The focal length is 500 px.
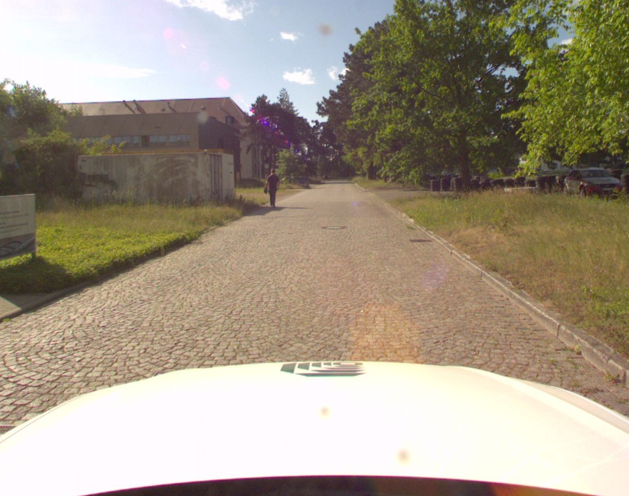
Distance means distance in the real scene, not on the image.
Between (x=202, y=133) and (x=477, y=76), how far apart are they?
5058 centimetres

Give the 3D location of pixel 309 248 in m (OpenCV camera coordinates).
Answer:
(-0.12, -0.03, 10.81)

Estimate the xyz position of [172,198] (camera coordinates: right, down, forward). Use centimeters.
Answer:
(-604, -212, 2131)

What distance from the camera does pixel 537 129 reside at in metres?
8.72

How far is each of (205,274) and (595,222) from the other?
7004 millimetres

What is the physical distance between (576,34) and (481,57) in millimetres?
13129

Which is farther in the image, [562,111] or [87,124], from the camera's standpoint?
[87,124]

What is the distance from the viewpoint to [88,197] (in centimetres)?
2220

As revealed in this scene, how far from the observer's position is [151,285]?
7.56 metres

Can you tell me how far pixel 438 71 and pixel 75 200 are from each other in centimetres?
1619

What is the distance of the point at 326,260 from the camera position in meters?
9.06

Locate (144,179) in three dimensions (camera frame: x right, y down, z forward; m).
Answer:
(-7.49, -3.01, 21.90)

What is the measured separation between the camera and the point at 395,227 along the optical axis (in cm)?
1472

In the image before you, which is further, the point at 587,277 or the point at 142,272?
the point at 142,272

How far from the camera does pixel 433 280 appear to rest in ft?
24.2

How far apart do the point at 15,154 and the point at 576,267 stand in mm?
22405

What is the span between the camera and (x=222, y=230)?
47.6 feet

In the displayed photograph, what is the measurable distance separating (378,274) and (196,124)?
62225 mm

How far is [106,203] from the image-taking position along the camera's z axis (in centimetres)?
1984

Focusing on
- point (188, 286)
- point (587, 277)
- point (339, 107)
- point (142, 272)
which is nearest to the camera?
point (587, 277)

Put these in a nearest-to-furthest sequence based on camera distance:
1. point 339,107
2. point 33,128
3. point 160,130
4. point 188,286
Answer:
1. point 188,286
2. point 33,128
3. point 339,107
4. point 160,130

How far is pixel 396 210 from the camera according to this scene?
19.9 meters

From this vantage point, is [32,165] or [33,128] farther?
[33,128]
